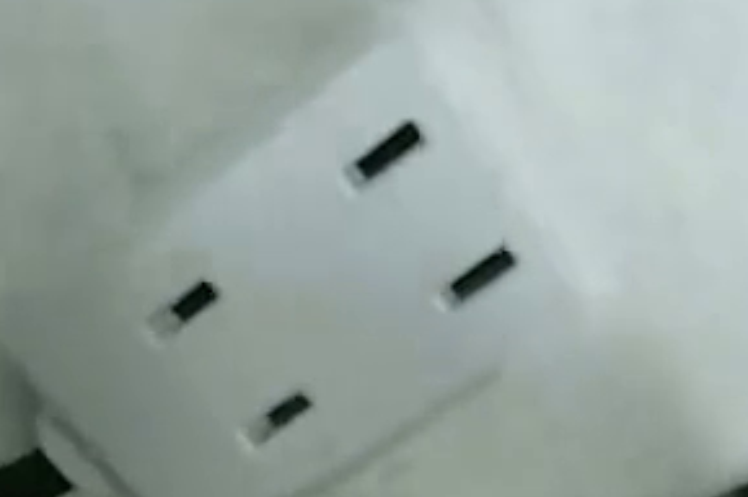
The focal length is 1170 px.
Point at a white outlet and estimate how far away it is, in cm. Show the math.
Pixel: (350, 275)
Opposite edges: (197, 184), (378, 452)
Apparent size = √((378 - 197)² + (452 - 184)²) = 323 px
True size ≈ 3.1 cm
Depth = focal length × true size / apparent size = 1170 × 3.1 / 323 = 11.2 cm
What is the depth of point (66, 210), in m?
0.117
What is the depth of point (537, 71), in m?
0.108
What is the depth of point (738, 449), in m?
0.124
